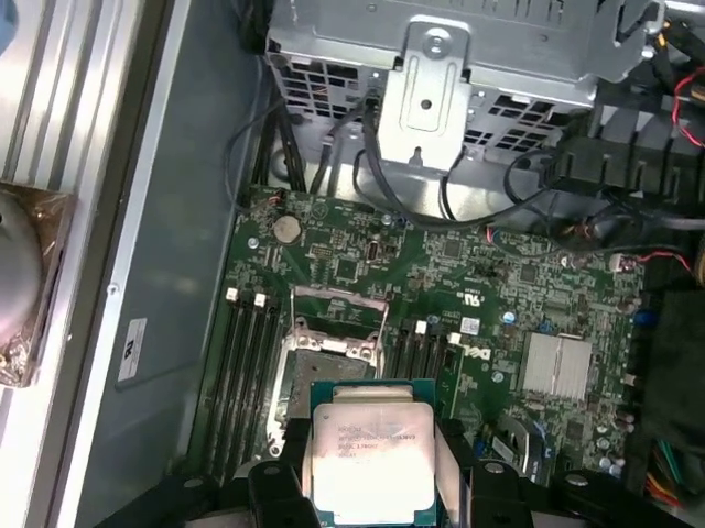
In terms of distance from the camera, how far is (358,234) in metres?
0.325

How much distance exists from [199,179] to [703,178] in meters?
0.289

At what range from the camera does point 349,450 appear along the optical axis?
0.495 ft

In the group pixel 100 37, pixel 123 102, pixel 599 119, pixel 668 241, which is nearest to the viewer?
pixel 123 102

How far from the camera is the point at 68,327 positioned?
0.175 meters

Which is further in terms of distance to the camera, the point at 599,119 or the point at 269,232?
the point at 269,232

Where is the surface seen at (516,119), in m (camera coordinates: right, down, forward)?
(0.108, -0.097, 0.282)

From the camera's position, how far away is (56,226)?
34.2cm

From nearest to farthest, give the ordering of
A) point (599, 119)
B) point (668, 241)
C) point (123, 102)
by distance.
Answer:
point (123, 102)
point (599, 119)
point (668, 241)

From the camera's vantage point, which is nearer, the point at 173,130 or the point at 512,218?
the point at 173,130

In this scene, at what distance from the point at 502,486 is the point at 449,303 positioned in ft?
0.729

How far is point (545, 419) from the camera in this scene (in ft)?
1.027

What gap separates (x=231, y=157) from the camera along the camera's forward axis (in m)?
0.299

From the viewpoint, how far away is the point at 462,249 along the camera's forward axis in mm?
323

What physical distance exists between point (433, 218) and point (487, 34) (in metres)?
0.124

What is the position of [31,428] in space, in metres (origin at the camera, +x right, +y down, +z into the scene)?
(-0.255, 0.128, 0.347)

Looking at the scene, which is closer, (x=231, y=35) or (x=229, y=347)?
(x=231, y=35)

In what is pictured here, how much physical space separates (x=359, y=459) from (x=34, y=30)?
436 mm

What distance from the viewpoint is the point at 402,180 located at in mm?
341

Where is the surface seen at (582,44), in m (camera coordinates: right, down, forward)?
(0.133, -0.129, 0.247)

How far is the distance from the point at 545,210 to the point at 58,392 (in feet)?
1.041

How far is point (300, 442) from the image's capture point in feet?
0.442

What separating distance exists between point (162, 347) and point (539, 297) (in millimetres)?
256
